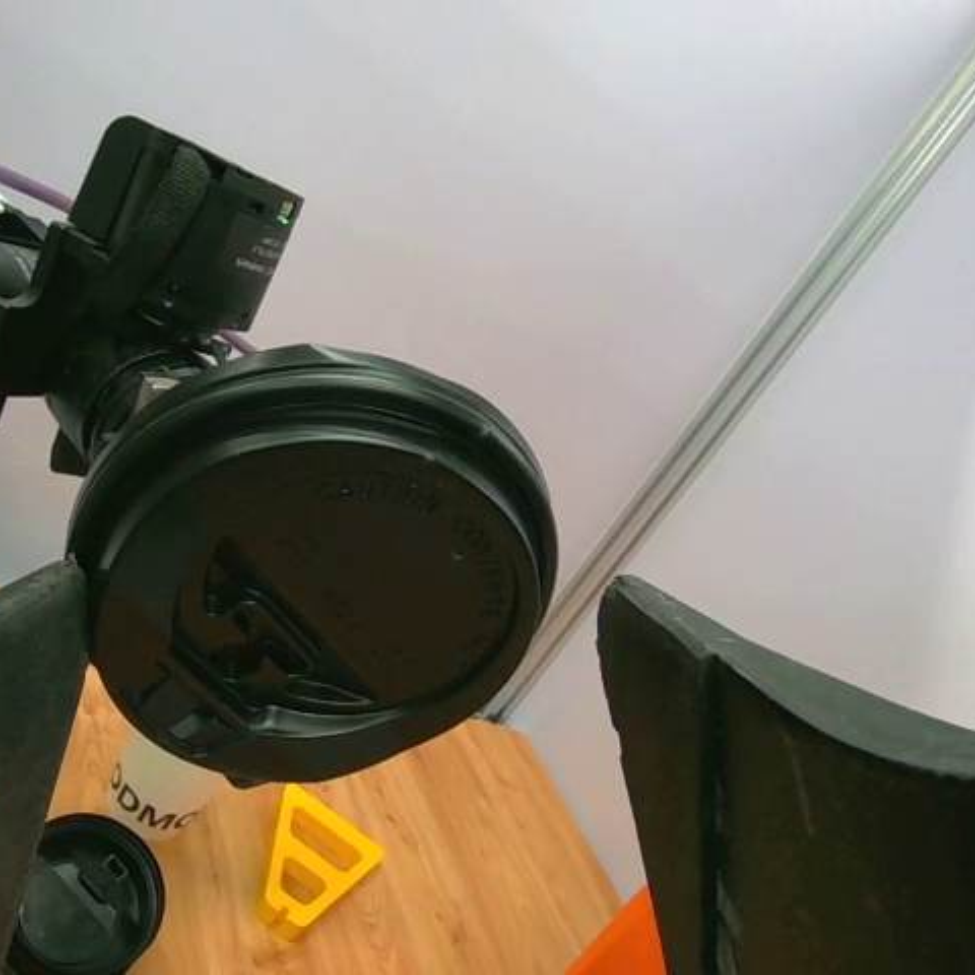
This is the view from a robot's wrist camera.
Please tell me the depth of the lid located at <317, 559> as seen from the camera. Roughly is fine. Reply in plain English.
Answer: From where the picture was taken, the lid located at <317, 559> is about 14 cm away.
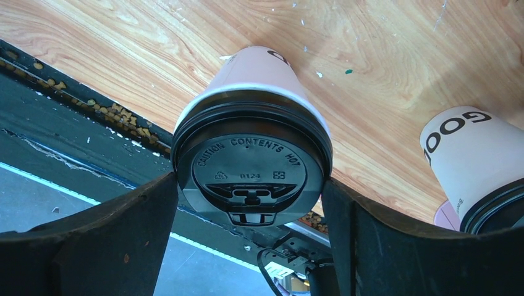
Please tell me the depth of the black lid located at <247, 166> as seen from the camera. Roughly is fine. Reply in plain English.
Answer: From where the picture was taken, the black lid located at <247, 166> is about 13 cm away.
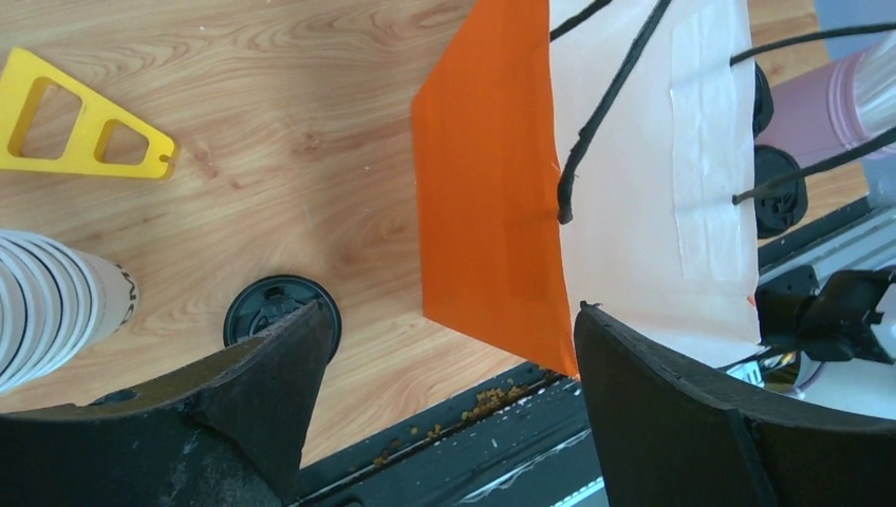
Please tell me the depth of the stacked white cups located at <57, 311> as seen from the camera. Roughly is fine. Reply in plain English.
Answer: From where the picture was taken, the stacked white cups located at <57, 311> is about 23 cm away.
